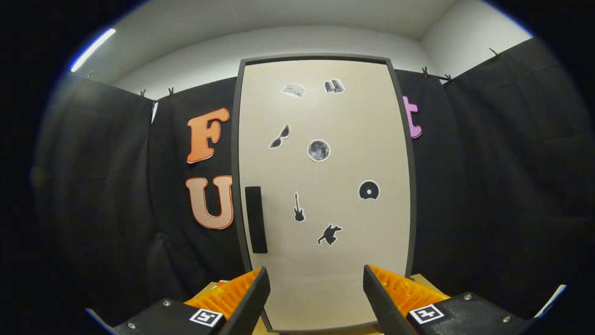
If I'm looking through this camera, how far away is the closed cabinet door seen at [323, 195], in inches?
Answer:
Close to 12.6 inches.
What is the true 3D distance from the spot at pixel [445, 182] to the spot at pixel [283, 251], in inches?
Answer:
I get 38.4 inches.
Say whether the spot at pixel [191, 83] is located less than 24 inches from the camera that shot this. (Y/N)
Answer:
N.
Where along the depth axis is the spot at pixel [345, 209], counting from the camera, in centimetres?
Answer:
Roughly 31.4 centimetres from the viewpoint.
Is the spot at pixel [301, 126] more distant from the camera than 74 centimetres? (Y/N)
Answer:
N.
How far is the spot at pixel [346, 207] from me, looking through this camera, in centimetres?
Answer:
31.5 centimetres.
